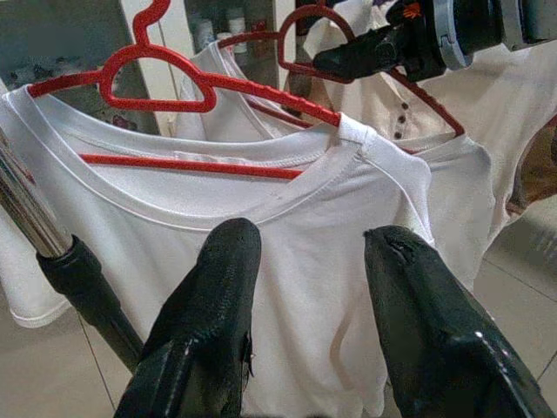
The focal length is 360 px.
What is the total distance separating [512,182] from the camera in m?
0.519

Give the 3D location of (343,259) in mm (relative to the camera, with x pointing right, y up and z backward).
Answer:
(51, -45, -300)

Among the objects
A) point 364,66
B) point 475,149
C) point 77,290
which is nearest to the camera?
point 77,290

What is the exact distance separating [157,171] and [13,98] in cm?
9.7

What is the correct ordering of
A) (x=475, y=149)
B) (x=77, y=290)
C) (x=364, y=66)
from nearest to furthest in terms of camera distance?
(x=77, y=290) < (x=364, y=66) < (x=475, y=149)

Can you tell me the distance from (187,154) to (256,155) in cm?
5.0

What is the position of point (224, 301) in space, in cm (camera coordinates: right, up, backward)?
(-1.1, -1.8, -6.7)

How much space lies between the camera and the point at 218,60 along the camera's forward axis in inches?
15.35

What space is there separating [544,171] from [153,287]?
54.9cm

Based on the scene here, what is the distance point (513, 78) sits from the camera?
43.0cm

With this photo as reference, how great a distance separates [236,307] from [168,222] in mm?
232

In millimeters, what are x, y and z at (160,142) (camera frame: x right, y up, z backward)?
(-86, 45, -248)

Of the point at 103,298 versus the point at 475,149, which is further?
the point at 475,149

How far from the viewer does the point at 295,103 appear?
0.223 m

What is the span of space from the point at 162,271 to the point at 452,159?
0.314 meters

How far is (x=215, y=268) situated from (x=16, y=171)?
0.158 metres

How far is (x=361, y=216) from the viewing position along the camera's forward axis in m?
0.267

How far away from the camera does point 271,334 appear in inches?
15.13

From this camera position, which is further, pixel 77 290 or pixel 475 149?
pixel 475 149

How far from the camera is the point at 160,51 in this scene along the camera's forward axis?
8.20 inches

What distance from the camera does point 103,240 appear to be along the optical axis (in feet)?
0.944

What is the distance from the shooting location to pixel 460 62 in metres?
0.256

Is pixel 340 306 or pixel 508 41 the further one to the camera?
pixel 340 306
